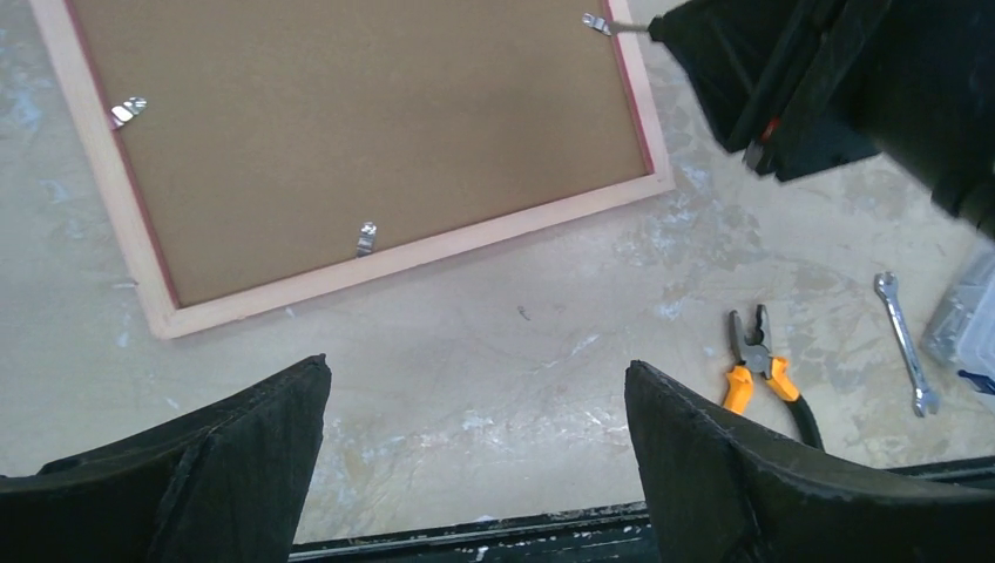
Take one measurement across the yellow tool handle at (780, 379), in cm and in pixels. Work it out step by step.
Actual size ≈ 3.7 cm
Edge pixels: (772, 358), (789, 402)
Apparent size = √((789 - 772)² + (402 - 358)²) = 47 px
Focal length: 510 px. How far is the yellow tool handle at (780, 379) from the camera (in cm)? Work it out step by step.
Depth = focal length · actual size / apparent size = 510 · 3.7 / 47 = 40.1 cm
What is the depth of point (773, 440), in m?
0.09
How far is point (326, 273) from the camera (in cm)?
30.5
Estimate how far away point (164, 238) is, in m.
0.28
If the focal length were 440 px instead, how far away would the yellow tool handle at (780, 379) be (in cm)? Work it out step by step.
Depth = focal length · actual size / apparent size = 440 · 3.7 / 47 = 34.6 cm
